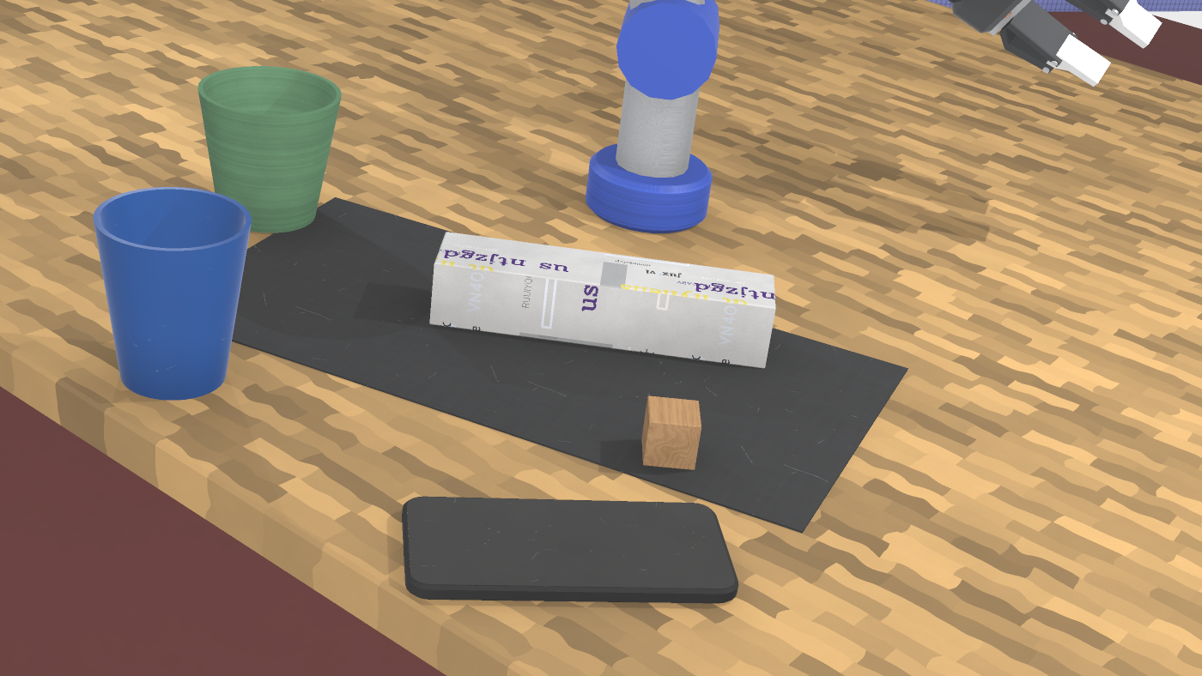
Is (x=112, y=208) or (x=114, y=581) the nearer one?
(x=112, y=208)

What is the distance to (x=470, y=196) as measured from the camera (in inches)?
46.40

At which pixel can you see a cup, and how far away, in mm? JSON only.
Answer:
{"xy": [270, 145], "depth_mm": 1050}

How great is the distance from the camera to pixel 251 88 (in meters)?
1.112

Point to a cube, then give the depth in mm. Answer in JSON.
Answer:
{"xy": [670, 432], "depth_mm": 883}

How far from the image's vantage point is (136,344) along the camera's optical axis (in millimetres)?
880

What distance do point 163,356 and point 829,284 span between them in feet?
1.462

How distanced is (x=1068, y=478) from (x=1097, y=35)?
433.7 centimetres

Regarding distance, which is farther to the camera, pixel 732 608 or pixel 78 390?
pixel 78 390

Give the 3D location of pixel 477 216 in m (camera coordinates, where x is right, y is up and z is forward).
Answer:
(-0.083, 0.082, 1.151)

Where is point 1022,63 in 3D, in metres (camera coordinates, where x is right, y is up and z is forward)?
(0.394, 0.257, 1.602)

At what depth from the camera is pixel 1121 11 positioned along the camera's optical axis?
1.055 meters

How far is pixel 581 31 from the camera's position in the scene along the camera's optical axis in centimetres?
153.4

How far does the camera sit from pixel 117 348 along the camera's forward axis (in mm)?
896

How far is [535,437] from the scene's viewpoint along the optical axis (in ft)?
2.968

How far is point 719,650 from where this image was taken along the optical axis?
2.506ft

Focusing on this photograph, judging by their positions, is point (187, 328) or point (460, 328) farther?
point (460, 328)

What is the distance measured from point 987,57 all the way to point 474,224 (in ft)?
2.201

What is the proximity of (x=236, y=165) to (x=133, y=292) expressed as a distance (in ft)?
0.710
